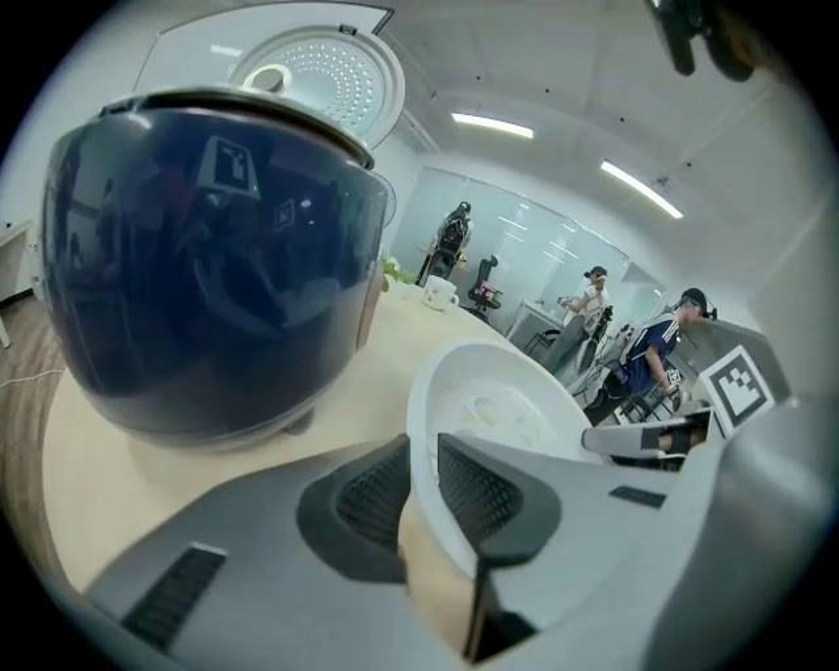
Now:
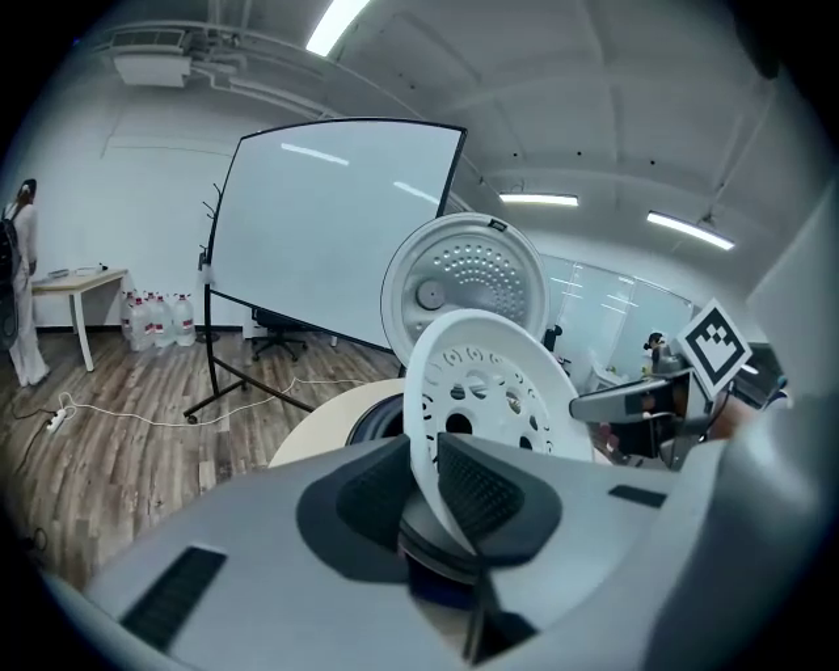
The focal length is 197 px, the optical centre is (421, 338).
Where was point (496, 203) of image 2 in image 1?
[447, 122]
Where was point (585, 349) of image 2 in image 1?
[517, 282]
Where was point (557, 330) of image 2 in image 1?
[493, 262]
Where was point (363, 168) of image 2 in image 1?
out of view
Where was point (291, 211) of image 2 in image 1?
out of view
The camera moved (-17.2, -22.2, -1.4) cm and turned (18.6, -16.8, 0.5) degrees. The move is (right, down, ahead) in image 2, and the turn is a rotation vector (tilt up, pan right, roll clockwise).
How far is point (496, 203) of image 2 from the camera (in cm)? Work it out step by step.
Same point in image 1: (447, 122)
Lens distortion: too large to triangulate
Depth by eye ≈ 380.3 cm
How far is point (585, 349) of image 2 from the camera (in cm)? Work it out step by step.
Same point in image 1: (517, 282)
Lens distortion: too large to triangulate
Depth by eye ≈ 282.8 cm
